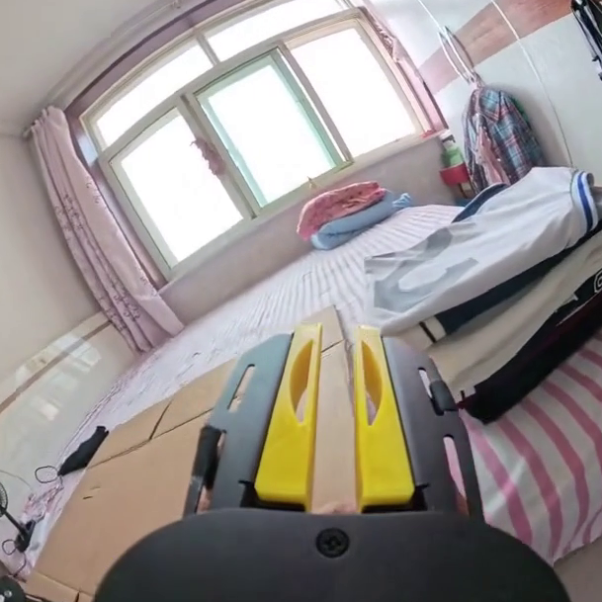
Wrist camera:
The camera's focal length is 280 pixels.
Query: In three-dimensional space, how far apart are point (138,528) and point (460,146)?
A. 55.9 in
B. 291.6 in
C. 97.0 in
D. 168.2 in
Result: C. 97.0 in
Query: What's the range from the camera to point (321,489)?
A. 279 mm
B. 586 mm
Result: A. 279 mm
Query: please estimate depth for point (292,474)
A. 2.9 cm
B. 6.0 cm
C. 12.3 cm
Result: B. 6.0 cm
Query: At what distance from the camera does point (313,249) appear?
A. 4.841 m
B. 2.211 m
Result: B. 2.211 m
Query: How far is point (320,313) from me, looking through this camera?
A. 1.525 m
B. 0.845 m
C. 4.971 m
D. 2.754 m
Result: B. 0.845 m
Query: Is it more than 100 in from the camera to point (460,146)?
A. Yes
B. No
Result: B. No
